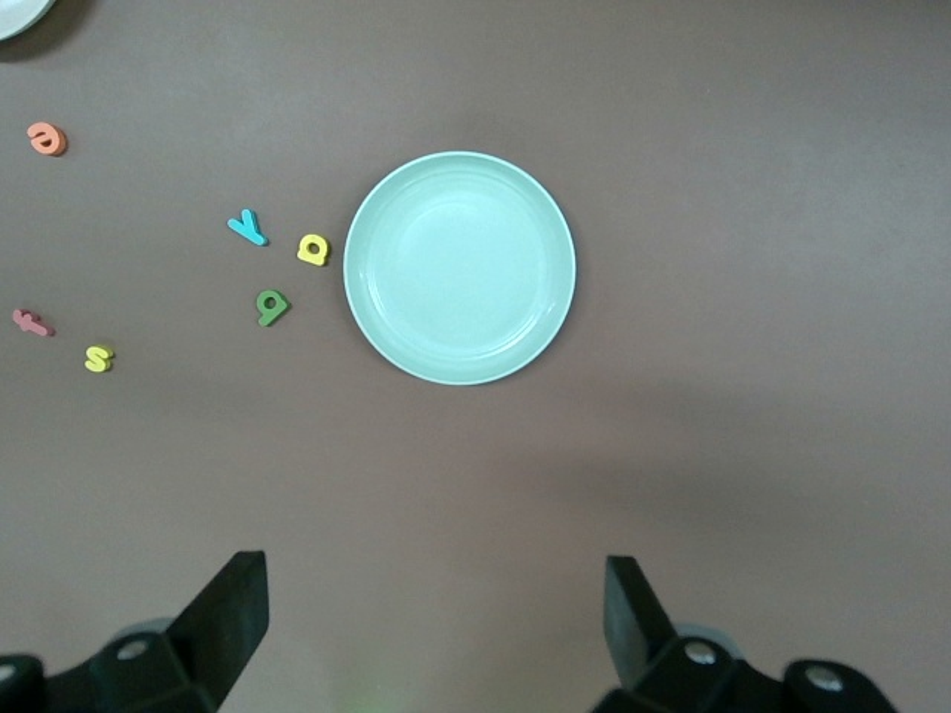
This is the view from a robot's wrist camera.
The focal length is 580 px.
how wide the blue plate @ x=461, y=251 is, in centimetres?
I'd estimate 19.7 cm.

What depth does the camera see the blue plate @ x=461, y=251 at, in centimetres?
Its depth is about 50.9 cm.

